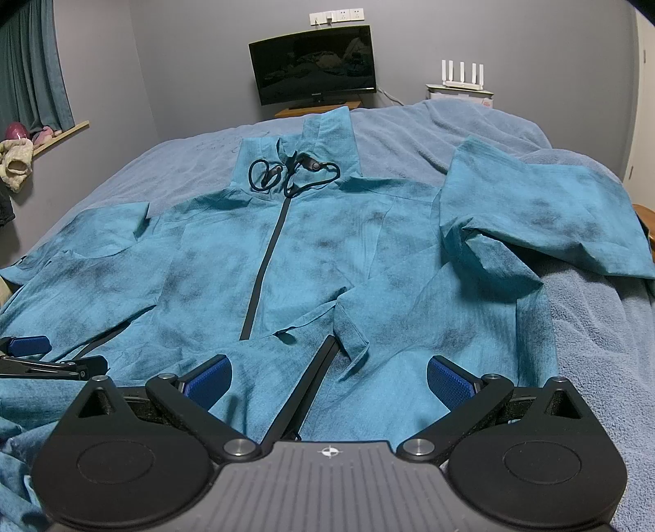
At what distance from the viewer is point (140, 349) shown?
0.998 ft

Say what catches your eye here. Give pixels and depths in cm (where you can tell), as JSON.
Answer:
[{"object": "dark monitor", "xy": [313, 65], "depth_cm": 152.7}, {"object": "white router", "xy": [460, 75], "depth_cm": 149.9}, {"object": "blue-grey blanket", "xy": [594, 348]}]

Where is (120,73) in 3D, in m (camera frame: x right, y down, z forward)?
(-1.689, -1.653, 1.524)

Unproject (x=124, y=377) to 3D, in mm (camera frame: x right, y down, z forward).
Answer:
(-221, 102, 256)

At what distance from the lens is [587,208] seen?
0.329 m

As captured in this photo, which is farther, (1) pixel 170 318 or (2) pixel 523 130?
(2) pixel 523 130

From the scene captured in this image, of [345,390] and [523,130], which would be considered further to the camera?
[523,130]

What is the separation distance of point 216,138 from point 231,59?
126.4cm

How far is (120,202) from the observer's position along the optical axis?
2.249ft

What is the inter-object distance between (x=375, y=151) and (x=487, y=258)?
578 mm

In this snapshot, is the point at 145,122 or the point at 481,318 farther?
the point at 145,122

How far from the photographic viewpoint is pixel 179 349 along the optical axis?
1.062 ft

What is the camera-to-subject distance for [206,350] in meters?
0.331

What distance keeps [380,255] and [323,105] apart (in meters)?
1.746

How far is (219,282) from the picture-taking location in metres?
0.427

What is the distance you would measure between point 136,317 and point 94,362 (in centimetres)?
16.4

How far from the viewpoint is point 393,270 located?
0.362m

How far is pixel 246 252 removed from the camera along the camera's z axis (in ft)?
1.560
